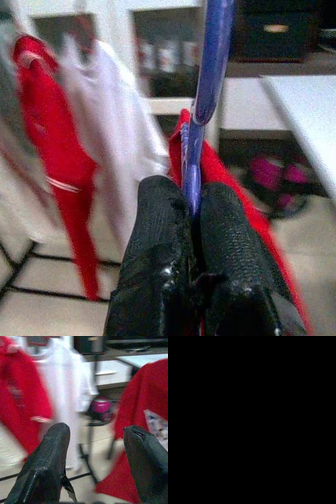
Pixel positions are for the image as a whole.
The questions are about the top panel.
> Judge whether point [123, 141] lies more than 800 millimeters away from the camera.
no
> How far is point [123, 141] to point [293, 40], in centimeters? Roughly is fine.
76 centimeters
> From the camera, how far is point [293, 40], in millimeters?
943 millimeters
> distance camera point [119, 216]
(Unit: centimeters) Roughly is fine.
70 centimeters
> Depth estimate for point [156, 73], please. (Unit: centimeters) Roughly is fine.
107 centimeters
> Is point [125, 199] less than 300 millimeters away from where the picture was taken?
no
